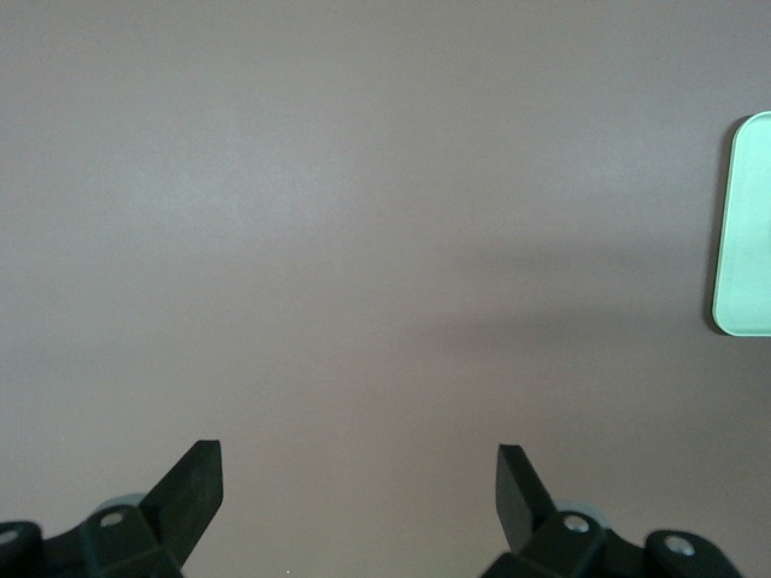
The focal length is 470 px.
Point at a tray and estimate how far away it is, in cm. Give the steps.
Pixel: (747, 230)
Edge pixels: (740, 125), (740, 336)
Size in the image = 336 - 125 = 211 px
True size ≈ 25.5 cm
Depth = focal length * true size / size in the image = 470 * 25.5 / 211 = 56.8 cm
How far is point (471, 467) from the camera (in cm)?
61.6
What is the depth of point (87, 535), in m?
0.100
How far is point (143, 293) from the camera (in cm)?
58.4
